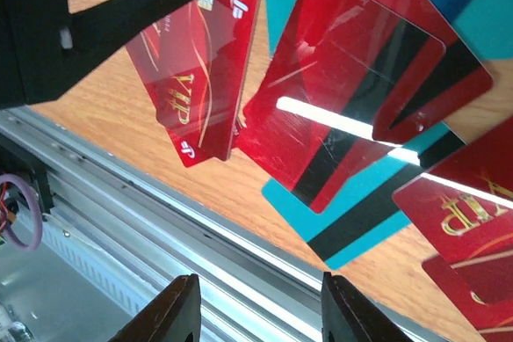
Question: Splitting the image down the middle, would the left piece hold more or less of the red VIP card at (350,58) than the right piece?
(A) less
(B) more
Answer: A

Question: After a pan to centre the red VIP card at (350,58) that stops halfway, on which side of centre does the red VIP card at (350,58) remain, left or right?
(A) right
(B) left
Answer: A

